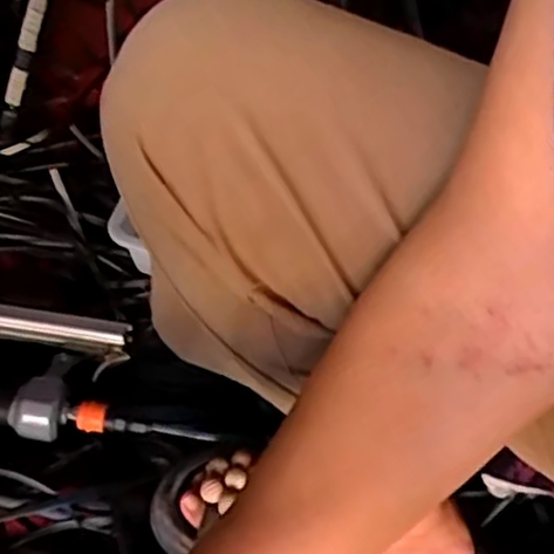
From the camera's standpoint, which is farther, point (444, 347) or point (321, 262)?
point (321, 262)

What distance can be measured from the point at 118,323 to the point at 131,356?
0.122 feet

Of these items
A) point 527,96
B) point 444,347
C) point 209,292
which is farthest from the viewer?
point 209,292

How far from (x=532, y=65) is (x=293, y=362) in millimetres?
238

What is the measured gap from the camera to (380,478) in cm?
33.7

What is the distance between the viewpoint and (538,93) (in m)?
0.260

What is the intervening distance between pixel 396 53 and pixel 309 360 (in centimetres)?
17.7

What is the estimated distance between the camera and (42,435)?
26.98 inches

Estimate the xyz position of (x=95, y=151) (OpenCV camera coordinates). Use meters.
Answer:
(-0.221, -0.152, 0.922)

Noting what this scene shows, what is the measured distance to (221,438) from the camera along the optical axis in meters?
0.700

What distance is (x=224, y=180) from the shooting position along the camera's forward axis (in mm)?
364

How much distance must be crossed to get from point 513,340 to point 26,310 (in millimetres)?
562

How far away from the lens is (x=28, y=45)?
82.2 centimetres

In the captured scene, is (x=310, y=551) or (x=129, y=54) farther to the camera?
(x=129, y=54)

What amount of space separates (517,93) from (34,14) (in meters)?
0.659

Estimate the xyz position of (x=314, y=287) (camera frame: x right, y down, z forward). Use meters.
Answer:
(0.018, 0.005, 0.386)

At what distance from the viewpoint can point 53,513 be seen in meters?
0.660

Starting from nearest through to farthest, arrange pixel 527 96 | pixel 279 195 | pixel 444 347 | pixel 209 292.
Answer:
pixel 527 96 → pixel 444 347 → pixel 279 195 → pixel 209 292

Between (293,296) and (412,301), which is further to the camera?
(293,296)

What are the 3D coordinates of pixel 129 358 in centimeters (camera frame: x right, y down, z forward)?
(-14.5, 8.0, 75.4)

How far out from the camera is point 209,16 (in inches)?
14.71

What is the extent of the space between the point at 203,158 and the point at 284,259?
2.50 inches

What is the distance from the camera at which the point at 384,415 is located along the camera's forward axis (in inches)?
13.15
